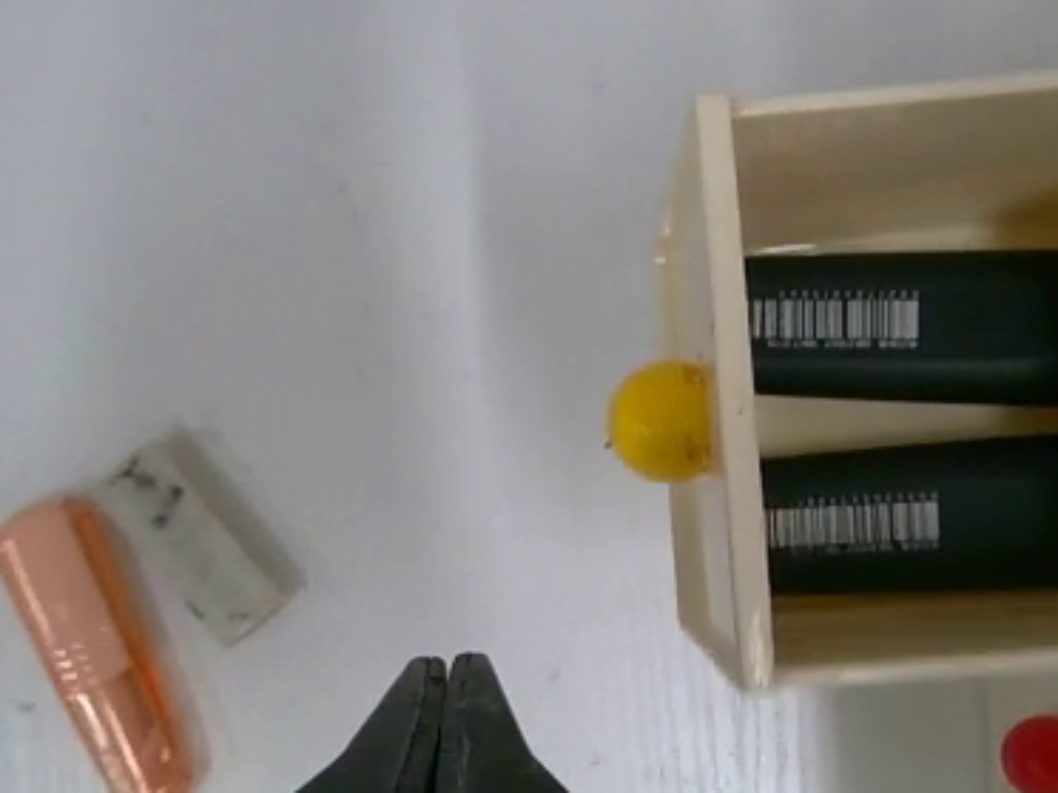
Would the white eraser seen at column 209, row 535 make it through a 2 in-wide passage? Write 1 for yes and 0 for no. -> 1
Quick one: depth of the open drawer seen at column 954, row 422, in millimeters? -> 199 mm
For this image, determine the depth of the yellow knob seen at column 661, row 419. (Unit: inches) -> 6.6 in
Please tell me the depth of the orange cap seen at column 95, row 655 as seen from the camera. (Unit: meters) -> 0.283 m
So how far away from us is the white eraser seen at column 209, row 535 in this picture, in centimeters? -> 28.4 cm
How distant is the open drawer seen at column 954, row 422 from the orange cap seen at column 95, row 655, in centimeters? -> 20.7 cm
